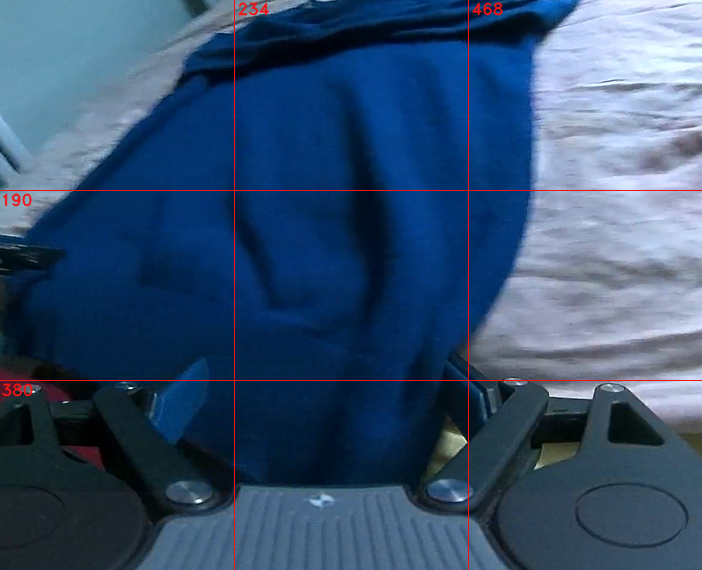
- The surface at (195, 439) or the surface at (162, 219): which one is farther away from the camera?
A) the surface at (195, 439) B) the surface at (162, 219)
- B
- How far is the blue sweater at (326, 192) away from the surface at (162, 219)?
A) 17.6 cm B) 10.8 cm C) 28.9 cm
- B
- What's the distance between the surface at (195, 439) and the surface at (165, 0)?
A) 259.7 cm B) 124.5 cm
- B
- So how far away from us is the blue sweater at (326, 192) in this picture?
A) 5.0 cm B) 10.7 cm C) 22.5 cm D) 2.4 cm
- C
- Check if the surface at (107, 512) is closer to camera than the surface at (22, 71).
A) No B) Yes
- B
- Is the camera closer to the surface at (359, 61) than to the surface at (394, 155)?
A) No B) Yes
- A
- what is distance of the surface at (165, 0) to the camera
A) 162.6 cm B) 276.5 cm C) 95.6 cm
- C
